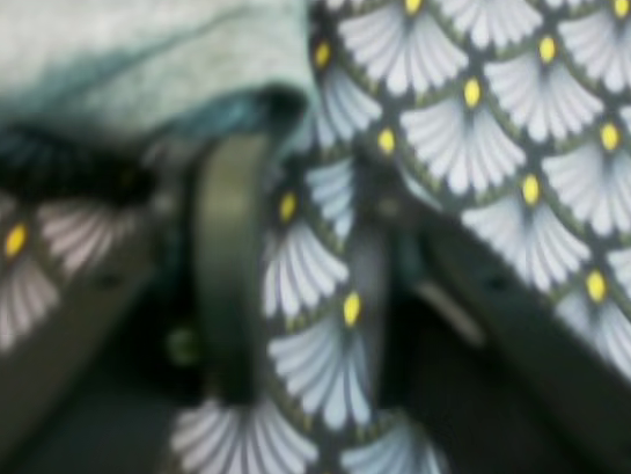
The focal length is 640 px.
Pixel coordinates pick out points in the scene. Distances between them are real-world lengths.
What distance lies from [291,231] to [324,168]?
1.8 cm

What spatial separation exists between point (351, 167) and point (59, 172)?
0.07 metres

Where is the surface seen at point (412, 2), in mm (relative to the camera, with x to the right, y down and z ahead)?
(26, -62, 168)

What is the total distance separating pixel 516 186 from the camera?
0.525 ft

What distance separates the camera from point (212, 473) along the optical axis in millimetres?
136

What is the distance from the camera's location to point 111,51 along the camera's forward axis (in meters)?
0.14

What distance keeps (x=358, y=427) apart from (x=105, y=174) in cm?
8.2

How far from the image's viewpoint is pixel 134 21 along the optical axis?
14.0 cm

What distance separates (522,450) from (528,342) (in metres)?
0.01

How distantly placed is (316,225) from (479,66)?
61 millimetres

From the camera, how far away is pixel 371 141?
0.515ft

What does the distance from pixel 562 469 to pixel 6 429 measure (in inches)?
2.08

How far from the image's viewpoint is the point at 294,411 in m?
0.14

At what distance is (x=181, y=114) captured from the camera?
13.7 cm

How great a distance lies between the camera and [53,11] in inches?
5.76

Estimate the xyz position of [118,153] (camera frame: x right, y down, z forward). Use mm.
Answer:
(-46, -19, 146)

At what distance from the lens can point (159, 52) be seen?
0.14 metres

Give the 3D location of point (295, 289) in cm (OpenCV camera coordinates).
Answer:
(-0.5, 1.2, 14.7)

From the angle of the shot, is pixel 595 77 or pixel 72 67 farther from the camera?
pixel 595 77
